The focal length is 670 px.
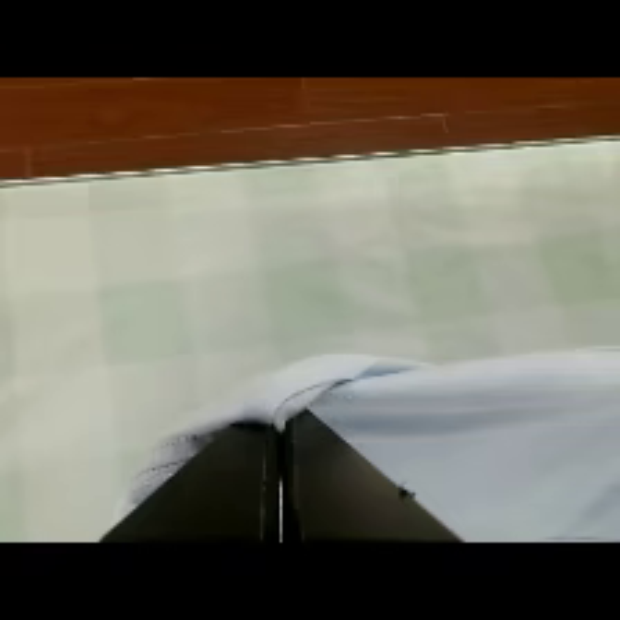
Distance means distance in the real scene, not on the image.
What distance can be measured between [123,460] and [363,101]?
0.228 metres

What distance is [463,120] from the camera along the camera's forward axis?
14.70 inches

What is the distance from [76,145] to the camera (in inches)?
13.03

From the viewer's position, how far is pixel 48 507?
0.911ft

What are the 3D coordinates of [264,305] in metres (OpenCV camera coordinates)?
(-0.012, -0.007, 0.318)

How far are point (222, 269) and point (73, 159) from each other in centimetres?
9.3

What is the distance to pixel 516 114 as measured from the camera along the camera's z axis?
38.0 centimetres

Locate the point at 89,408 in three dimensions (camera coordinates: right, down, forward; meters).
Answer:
(-0.087, 0.038, 0.290)

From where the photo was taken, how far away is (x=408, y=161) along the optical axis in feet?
1.176

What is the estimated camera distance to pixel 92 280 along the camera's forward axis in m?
0.308

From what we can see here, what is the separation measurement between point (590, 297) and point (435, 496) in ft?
0.461

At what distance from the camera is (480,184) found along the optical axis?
360 millimetres

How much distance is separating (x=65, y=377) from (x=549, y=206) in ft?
0.871

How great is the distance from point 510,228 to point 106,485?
0.788 feet

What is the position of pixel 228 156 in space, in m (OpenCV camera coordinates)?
(-0.031, -0.085, 0.343)

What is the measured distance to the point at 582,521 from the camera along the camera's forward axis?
30.8 cm

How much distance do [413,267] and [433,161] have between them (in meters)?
0.065

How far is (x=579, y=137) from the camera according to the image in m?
0.383
